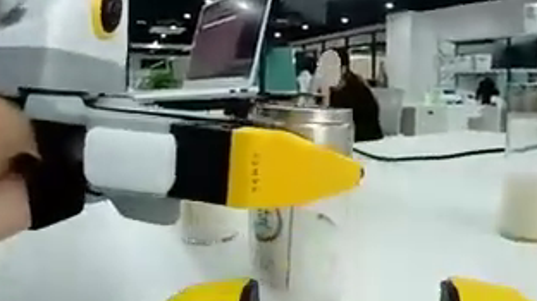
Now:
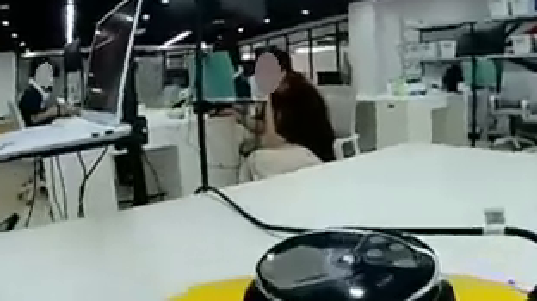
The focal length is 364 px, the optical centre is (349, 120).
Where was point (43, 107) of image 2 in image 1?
hidden
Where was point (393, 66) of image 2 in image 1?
[429, 76]
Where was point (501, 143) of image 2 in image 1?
hidden
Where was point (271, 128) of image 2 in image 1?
hidden
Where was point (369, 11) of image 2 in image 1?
[406, 22]
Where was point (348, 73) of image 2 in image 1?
[384, 81]
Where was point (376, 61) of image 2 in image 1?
[412, 71]
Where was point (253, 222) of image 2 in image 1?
[379, 160]
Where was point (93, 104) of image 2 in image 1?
[209, 72]
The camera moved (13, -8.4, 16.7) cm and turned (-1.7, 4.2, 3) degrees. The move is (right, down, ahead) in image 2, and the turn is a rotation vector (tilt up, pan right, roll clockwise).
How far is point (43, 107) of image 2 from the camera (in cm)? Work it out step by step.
Same point in image 1: hidden, so can't triangulate
Estimated depth ≈ 249.1 cm
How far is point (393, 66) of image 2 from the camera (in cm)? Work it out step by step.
Same point in image 1: (429, 76)
Lens distortion: small
Corrected for the turn = (429, 76) rotated by (1.7, -4.2, -3) degrees = (399, 62)
Disparity in x = 399 − 393 = 6 px, too small to triangulate
Estimated depth ≈ 547.4 cm
